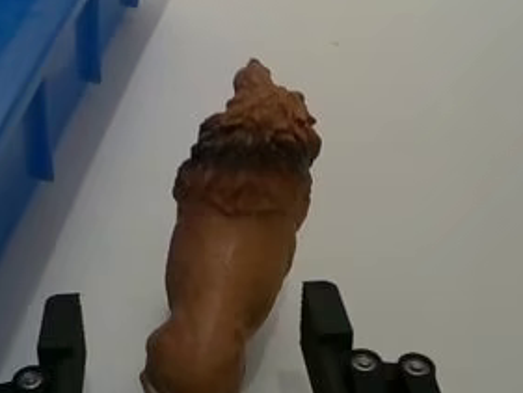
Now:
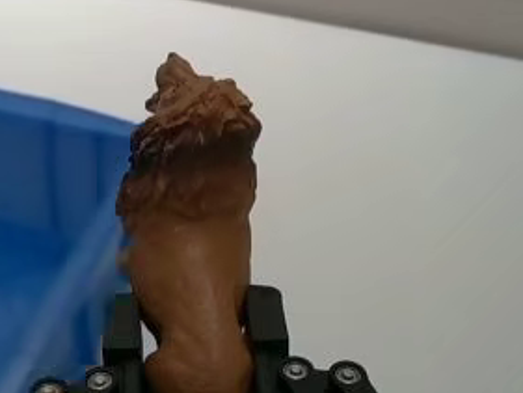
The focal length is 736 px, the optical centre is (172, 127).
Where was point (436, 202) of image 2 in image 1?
out of view
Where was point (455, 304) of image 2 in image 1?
[472, 38]
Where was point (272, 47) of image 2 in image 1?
out of view
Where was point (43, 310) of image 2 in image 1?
out of view
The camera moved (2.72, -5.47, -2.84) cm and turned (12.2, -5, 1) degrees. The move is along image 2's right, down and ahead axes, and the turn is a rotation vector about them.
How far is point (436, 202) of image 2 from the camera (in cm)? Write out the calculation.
Match in image 1: out of view, so can't triangulate
Depth ≈ 38.5 cm
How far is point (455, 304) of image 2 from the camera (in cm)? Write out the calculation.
Match in image 1: (472, 38)
Lens distortion: small
Without the rotation = (472, 38) rotated by (-12.2, 5, -1) degrees = (548, 189)
Parallax in y = 189 − 304 = -115 px
Pixels from centre = 189 − 127 = 62 px
Depth = (focal length × move down − pixels from centre × move ahead) / parallax = (736 × (-5.47) − 62 × (-2.84)) / (-115) = (-4025.92 − (-176.08)) / (-115) = -3849.84 / (-115) = 33.5 cm
